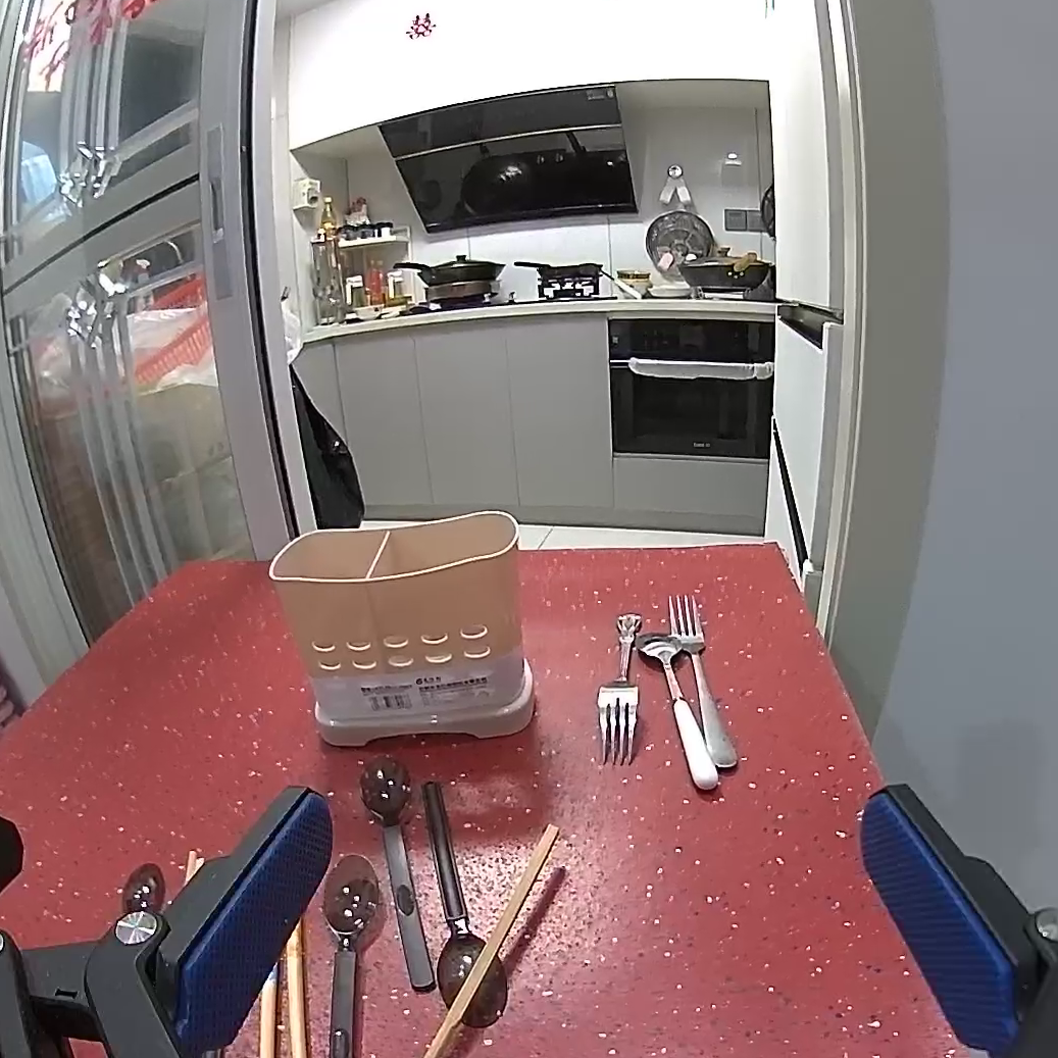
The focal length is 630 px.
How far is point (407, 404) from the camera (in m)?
2.118
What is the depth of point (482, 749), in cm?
40.9
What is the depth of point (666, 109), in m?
1.793
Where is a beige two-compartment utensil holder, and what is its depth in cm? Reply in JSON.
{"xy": [403, 619], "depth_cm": 36.7}
